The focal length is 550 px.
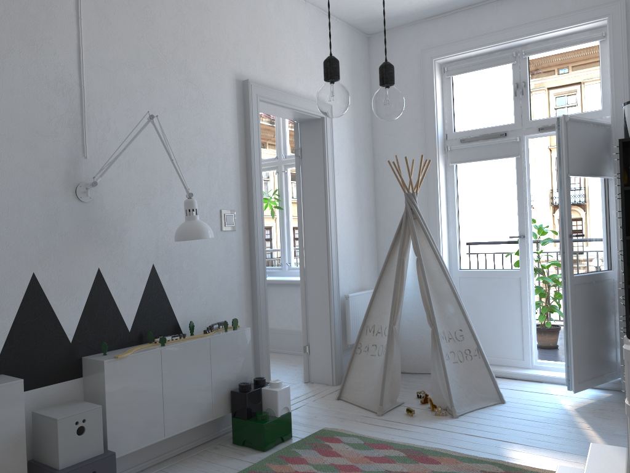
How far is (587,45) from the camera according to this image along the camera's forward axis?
13.0 ft

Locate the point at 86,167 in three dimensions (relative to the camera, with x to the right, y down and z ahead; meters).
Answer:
(-1.09, -0.35, 2.60)

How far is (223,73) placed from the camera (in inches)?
133

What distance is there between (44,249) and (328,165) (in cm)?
228

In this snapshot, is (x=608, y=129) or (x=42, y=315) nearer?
(x=42, y=315)

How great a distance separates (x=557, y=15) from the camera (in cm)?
391

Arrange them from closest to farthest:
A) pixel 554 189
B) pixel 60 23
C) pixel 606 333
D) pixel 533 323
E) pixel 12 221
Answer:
pixel 12 221
pixel 60 23
pixel 606 333
pixel 533 323
pixel 554 189

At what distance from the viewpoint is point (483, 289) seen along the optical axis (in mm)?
4441

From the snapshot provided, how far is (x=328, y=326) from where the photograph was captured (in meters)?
4.20

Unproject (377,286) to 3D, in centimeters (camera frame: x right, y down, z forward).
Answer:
(45, 32, 390)

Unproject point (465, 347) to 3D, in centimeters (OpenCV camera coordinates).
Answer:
(101, 72, 367)

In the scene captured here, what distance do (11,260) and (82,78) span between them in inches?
36.1

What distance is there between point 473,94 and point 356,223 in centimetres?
142

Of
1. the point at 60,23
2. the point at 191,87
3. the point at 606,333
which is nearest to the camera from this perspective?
the point at 60,23

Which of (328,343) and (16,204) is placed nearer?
(16,204)

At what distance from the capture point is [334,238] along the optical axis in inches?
166

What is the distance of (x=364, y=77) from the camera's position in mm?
4779

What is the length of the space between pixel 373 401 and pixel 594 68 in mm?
2845

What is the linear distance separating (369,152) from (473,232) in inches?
44.6

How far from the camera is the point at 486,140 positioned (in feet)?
14.4

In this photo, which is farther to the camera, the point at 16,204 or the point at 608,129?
the point at 608,129

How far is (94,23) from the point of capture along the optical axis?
2662mm

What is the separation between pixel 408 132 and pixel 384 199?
1.99 feet
